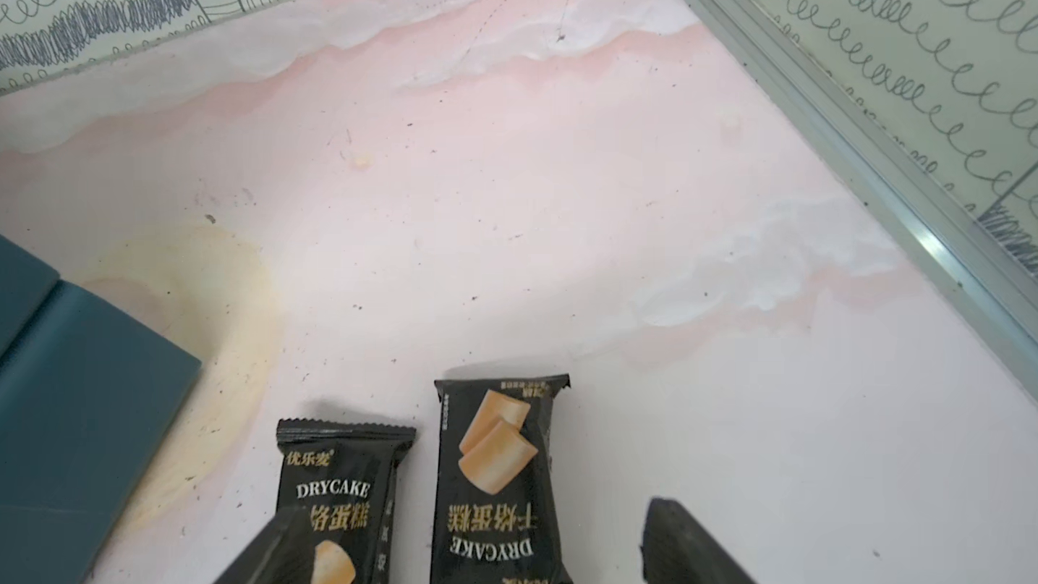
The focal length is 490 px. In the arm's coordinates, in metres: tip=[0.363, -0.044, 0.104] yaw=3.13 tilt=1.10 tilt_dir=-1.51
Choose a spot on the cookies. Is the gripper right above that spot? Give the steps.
Cookies: at (495, 498)
Going straight down, the gripper lands at: (509, 572)
Offset right in the picture ~ -0.004 m
Offset up in the picture ~ 0.020 m
Picture right, in the arm's axes = (cos(yaw), sin(yaw)) = (cos(3.13), sin(3.13)) = (-1.000, 0.012)
Picture up, in the arm's axes = (-sin(yaw), cos(yaw)) = (-0.012, -1.000)
Move = offset right * picture right + offset up * picture up = -0.004 * (-1.000, 0.012) + 0.020 * (-0.012, -1.000) = (0.004, -0.020) m
New position = tip + move = (0.363, -0.044) + (0.004, -0.020) = (0.367, -0.064) m
Distance to move = sqrt(0.004**2 + (-0.020)**2) = 0.02040 m
Lined up (within 0.02 m)? 0.02040 >= 0.02, so no
